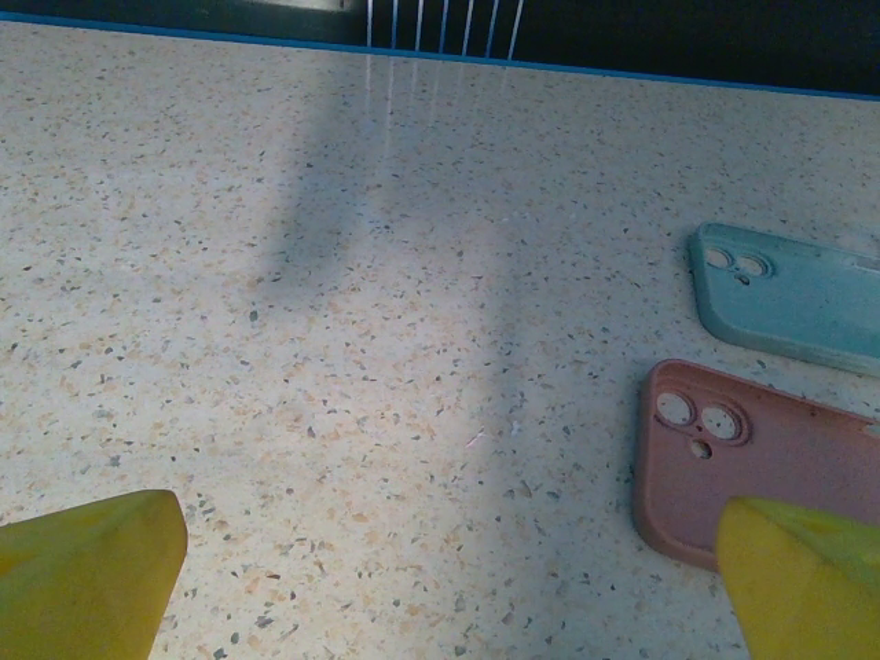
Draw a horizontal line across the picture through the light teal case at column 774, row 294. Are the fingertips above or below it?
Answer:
below
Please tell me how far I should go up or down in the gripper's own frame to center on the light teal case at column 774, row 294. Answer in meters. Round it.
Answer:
down 0.03 m
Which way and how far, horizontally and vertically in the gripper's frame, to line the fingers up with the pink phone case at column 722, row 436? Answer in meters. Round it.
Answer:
right 0.10 m, down 0.05 m
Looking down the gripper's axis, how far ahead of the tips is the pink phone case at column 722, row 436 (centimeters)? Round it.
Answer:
9 cm
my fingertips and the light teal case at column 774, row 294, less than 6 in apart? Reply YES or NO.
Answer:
NO
